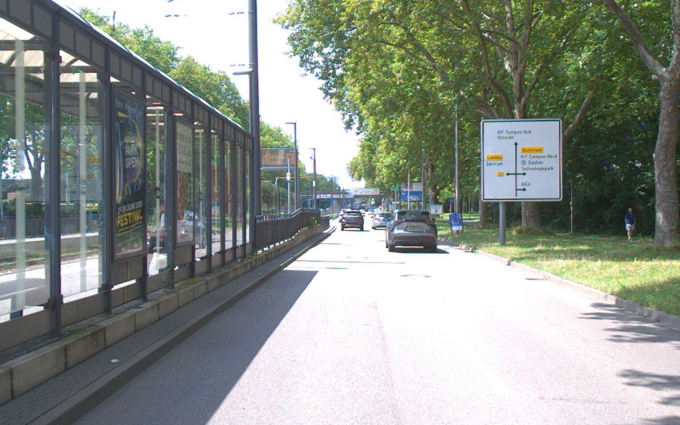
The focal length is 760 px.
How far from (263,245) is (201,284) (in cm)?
882

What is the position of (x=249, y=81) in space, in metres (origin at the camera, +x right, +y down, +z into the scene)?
(-2.41, -3.34, 20.25)

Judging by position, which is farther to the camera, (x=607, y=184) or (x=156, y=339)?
(x=607, y=184)

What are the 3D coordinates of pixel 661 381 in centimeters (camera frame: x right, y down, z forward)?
(297, 149, 697)

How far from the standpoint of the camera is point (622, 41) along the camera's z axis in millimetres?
23288

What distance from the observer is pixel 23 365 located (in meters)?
5.63

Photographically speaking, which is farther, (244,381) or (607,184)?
(607,184)

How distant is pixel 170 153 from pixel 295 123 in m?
23.2

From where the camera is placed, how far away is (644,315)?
453 inches

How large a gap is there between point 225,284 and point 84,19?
21.8ft

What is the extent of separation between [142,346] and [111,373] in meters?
1.26

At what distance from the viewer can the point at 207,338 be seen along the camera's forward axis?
8965 millimetres

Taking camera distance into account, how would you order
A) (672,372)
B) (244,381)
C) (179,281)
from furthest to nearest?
(179,281), (672,372), (244,381)

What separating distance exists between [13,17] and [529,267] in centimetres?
1658

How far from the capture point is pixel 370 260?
23793 millimetres

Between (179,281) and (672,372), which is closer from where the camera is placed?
(672,372)

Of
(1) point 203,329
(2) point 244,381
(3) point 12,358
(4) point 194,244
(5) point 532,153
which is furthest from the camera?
(5) point 532,153

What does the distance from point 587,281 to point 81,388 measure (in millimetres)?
11813

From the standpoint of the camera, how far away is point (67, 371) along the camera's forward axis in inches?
252

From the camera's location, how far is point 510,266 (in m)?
21.3

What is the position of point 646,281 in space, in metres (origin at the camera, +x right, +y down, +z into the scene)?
(5.75, 1.23, 14.16)

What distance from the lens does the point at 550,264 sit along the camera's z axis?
62.0 ft

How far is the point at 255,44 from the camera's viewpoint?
22.8 m
